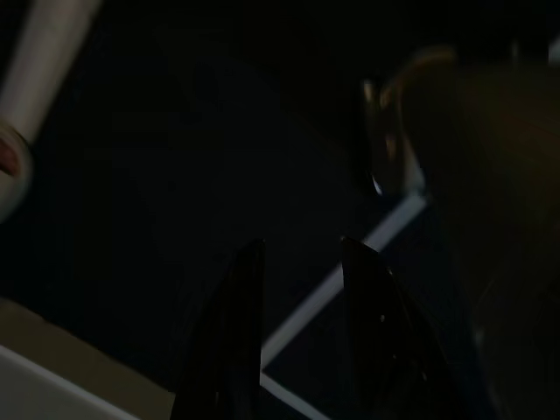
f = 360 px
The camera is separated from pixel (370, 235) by 56.3 cm.
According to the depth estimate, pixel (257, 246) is 10.1 cm from the camera.
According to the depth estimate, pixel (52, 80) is 55.8 cm from the camera.
